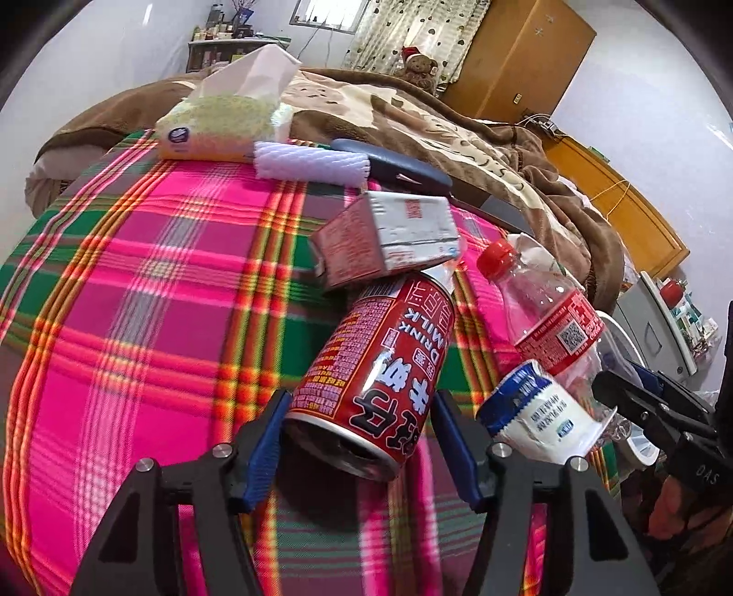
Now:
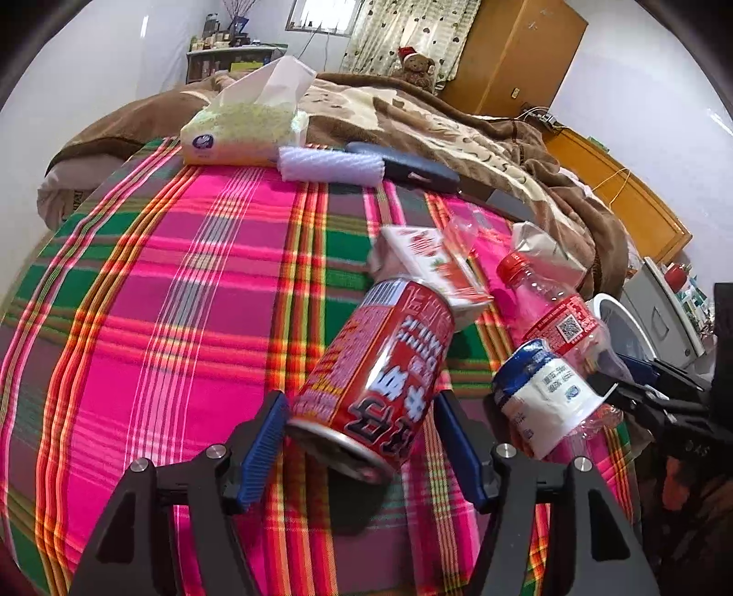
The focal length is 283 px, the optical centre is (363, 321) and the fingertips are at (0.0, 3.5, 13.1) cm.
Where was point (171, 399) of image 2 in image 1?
[118, 422]
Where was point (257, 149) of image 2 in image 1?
[235, 144]
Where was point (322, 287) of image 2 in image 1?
[284, 303]
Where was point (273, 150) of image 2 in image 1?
[250, 145]
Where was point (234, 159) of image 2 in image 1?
[210, 154]
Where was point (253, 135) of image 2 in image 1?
[230, 129]
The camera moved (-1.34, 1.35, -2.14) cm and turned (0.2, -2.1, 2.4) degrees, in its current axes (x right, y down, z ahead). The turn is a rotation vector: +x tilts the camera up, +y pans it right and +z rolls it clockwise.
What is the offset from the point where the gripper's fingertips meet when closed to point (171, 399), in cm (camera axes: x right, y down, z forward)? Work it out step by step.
Same point in image 1: (118, 422)
Lens distortion: too large to triangulate
Depth: about 11.1 cm
Right of the camera: about -9.4 cm
Down from the camera: about 3.8 cm
Offset = (right, down, depth) - fingertips = (-9.4, 3.8, 11.1) - (0.0, 3.5, 13.1) = (-9.4, 0.3, -2.0) cm
If I closed now, would that point be between the fingertips? no
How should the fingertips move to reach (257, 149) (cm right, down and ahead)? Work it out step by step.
Same point in image 1: (235, 144)
Lens distortion: too large to triangulate
Depth: about 23.2 cm
Right of the camera: about -10.7 cm
Down from the camera: about -17.5 cm
Offset = (right, down, depth) - fingertips = (-10.7, -17.5, 23.2) - (0.0, 3.5, 13.1) = (-10.7, -21.0, 10.1) cm
If I closed now, would that point be between the fingertips? no
